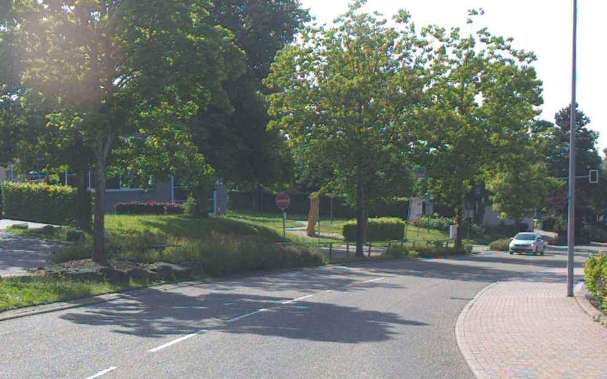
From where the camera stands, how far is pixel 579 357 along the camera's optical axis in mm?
12685

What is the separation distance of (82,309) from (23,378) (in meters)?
8.55

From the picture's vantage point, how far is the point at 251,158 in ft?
195

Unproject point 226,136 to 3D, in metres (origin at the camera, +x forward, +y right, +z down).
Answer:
(56.01, -4.37, -2.84)

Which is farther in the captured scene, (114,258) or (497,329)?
(114,258)

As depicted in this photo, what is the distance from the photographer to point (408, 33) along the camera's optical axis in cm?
4687

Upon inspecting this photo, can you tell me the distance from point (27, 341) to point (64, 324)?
8.42ft

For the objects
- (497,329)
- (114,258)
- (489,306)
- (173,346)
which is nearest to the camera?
(173,346)

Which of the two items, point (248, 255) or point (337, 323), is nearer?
point (337, 323)

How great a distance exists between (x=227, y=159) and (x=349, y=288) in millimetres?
29251

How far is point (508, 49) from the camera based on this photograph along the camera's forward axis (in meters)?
62.9

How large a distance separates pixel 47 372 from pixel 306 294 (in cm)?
1399

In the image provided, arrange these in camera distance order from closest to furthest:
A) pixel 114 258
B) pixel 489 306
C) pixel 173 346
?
pixel 173 346 < pixel 489 306 < pixel 114 258

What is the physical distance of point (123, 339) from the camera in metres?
14.2

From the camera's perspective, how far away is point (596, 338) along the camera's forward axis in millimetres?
14946

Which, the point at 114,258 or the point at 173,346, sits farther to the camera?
the point at 114,258

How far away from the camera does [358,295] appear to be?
24.9 meters

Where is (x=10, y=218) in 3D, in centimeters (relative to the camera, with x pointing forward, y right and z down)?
(5518, -1658, 155)

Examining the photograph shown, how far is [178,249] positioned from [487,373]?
20.1 meters

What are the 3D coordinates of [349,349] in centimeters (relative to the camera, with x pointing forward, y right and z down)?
(1370, 62, 210)

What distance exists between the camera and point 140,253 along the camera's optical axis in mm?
30519

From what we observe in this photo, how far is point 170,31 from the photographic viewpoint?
24172mm

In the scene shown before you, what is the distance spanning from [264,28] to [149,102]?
35.1 metres
